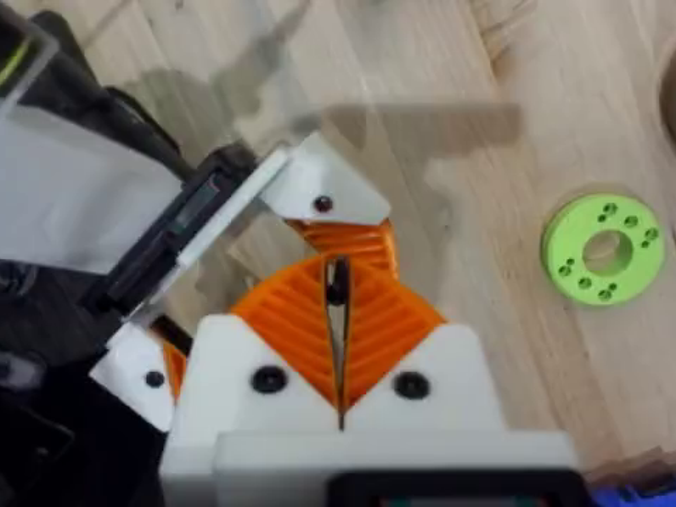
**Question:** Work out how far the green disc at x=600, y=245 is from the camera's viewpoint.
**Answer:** About 41.3 centimeters

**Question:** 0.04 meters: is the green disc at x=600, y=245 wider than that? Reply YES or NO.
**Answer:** YES

